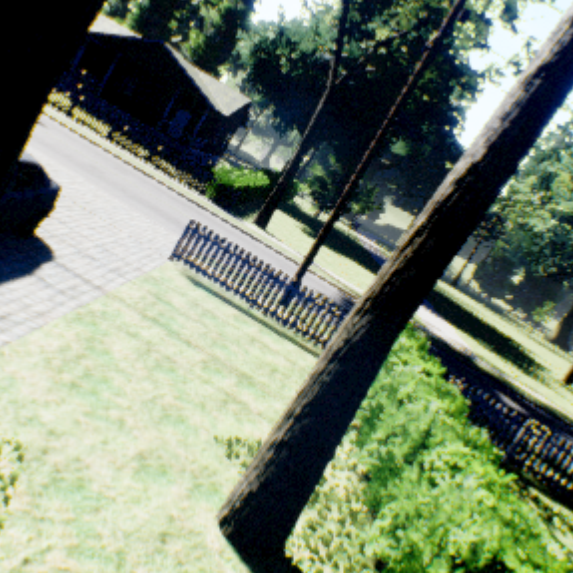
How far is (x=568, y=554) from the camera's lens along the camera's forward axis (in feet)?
44.8

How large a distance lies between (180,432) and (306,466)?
239cm

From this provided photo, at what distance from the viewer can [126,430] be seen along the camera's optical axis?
26.8 feet

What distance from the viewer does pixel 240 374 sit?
1227 cm

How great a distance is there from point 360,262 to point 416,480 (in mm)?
39709

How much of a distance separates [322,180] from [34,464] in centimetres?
6299

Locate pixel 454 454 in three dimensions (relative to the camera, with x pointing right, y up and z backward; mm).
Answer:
(2173, -2130, -8953)

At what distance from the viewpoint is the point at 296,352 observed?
15.8m

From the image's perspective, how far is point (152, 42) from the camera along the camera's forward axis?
42.2 m

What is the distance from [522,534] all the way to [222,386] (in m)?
5.46

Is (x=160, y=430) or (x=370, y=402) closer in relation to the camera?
(x=160, y=430)

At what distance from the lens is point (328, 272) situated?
32.0 metres

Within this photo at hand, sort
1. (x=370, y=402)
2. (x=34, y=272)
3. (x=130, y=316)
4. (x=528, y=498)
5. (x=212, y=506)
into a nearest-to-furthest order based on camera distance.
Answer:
(x=212, y=506), (x=34, y=272), (x=130, y=316), (x=370, y=402), (x=528, y=498)

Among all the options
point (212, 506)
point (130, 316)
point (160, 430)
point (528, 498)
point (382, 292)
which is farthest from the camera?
point (528, 498)

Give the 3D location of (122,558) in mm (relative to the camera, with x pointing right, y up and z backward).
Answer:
(-1526, -2443, -6173)

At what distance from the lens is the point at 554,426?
27.4 metres

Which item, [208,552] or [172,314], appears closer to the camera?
[208,552]

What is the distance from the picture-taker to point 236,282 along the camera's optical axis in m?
18.6

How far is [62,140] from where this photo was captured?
24974 millimetres

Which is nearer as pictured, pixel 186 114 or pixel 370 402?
pixel 370 402

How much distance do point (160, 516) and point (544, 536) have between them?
4195mm

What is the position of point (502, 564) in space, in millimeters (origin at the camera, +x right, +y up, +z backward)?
(1868, -2378, -6141)

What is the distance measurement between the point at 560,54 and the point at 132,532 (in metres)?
6.41
